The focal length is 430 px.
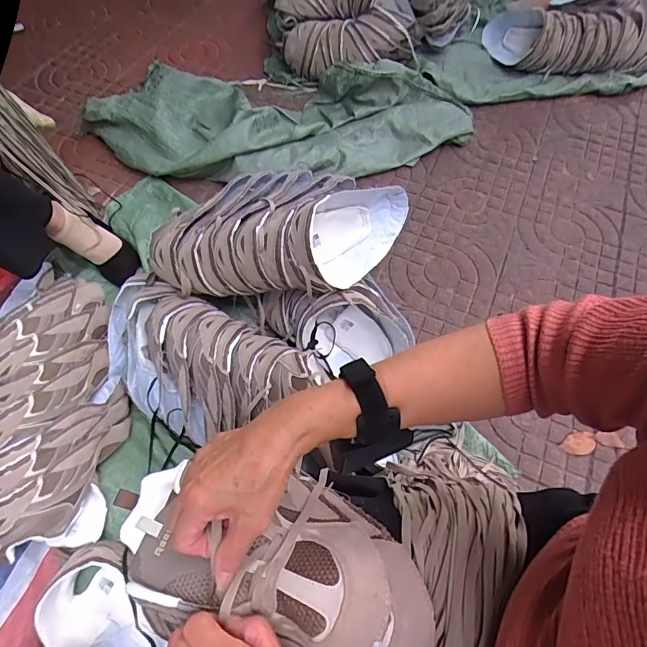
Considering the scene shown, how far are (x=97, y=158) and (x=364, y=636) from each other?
3.731 ft

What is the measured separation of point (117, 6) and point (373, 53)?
0.826 meters

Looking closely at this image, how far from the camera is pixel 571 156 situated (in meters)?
1.140

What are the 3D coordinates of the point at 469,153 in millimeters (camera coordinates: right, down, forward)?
(385, -447, 1121)

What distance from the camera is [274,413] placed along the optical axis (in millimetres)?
330

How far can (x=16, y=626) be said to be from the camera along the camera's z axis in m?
0.673

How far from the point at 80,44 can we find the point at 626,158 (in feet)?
5.034

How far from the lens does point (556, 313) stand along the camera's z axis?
319 millimetres

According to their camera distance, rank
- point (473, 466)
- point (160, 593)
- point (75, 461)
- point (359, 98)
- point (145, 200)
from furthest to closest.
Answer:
point (359, 98)
point (145, 200)
point (473, 466)
point (75, 461)
point (160, 593)

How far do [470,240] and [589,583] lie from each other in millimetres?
884

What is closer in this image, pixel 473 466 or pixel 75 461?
pixel 75 461

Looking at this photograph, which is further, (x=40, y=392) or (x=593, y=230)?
(x=593, y=230)

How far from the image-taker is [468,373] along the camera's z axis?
33.1cm

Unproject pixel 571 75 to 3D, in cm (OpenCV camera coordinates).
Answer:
(68.2, -68.1, 116.2)

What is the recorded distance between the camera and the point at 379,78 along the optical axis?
41.65 inches

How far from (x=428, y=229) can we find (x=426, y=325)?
260mm

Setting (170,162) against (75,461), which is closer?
(75,461)

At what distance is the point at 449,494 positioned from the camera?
1.410 feet

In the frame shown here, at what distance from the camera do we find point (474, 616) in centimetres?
34.0

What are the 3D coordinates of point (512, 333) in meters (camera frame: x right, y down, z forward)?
(0.146, 0.007, 0.330)

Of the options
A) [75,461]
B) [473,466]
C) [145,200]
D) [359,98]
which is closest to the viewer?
[75,461]

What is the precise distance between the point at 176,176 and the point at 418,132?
0.607 metres

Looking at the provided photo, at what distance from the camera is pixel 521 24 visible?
104.7 cm
